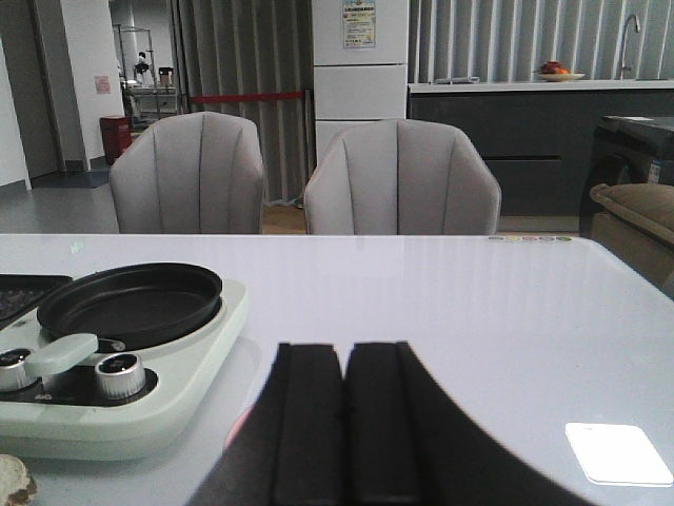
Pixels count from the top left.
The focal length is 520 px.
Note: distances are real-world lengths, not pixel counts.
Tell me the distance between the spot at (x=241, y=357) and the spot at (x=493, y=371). 25.4 cm.
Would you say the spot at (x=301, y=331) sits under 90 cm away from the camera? Yes.
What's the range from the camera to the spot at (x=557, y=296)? 67.0 cm.
